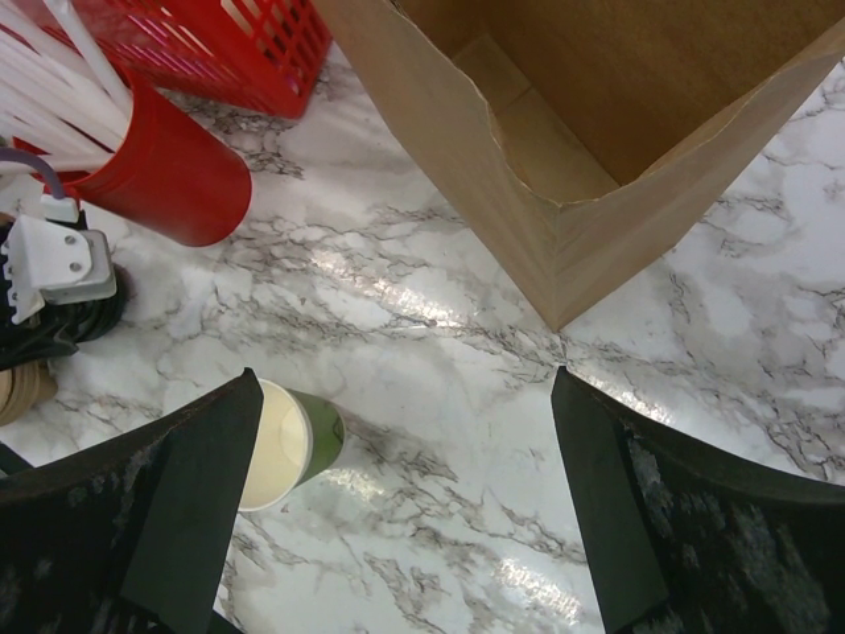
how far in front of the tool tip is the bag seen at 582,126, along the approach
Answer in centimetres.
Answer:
About 30.2cm.
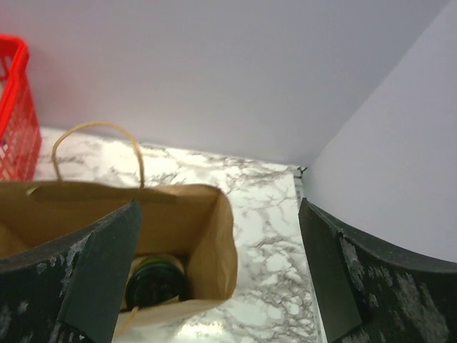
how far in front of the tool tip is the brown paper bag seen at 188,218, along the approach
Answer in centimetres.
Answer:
About 12.6cm.
